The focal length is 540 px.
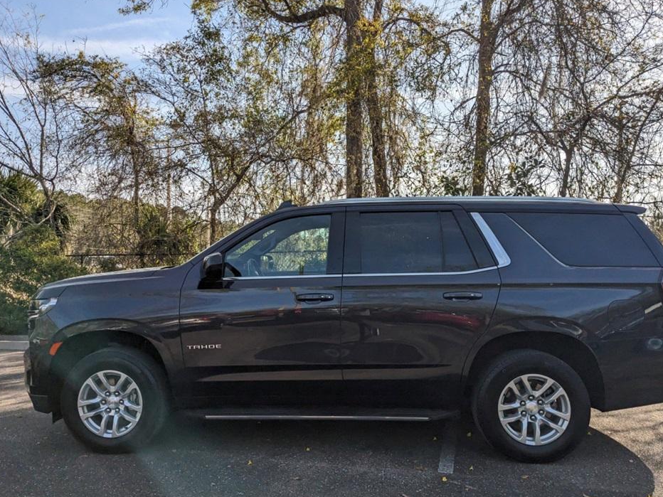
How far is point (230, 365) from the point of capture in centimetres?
404

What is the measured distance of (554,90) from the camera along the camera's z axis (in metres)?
8.99

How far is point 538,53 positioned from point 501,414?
708 cm

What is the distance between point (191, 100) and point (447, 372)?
26.5 ft

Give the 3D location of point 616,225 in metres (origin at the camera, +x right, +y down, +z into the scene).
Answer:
(2.16, -0.18, 4.13)

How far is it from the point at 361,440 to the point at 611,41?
25.8 feet

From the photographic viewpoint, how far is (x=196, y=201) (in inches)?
414

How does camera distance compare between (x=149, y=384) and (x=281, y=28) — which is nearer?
(x=149, y=384)

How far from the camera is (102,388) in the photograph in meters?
4.11

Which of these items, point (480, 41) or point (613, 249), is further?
point (480, 41)

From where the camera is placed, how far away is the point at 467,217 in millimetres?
4204

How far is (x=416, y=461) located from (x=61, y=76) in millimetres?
10245

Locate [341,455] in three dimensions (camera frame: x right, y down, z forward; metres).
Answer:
(0.08, 1.58, 4.11)

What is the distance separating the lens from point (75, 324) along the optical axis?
408 cm

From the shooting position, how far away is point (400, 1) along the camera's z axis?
1018cm

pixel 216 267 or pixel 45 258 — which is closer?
pixel 216 267

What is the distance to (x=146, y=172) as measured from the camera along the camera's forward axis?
34.3 ft

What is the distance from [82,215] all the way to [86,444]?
8.03m

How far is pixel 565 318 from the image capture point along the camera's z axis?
3.91 m

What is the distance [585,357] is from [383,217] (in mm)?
1835

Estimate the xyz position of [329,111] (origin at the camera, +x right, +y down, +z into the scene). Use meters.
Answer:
(-0.04, -2.56, 10.11)
